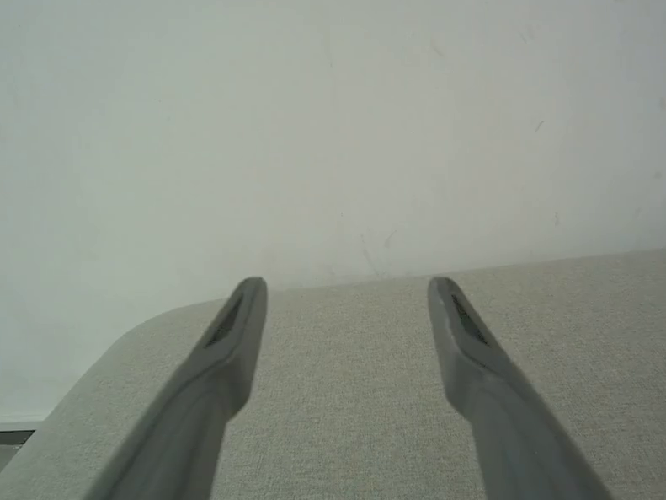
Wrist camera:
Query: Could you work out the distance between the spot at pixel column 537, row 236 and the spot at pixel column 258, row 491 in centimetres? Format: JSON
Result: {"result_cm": 48.1}
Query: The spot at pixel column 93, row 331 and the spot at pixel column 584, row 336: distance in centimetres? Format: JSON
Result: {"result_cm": 72.5}
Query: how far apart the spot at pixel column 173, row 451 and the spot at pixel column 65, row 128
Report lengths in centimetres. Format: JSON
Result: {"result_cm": 60.2}
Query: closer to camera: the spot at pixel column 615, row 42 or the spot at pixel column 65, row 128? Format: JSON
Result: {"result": "spot at pixel column 615, row 42"}
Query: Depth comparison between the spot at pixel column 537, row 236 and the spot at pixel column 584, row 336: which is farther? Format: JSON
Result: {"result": "spot at pixel column 537, row 236"}
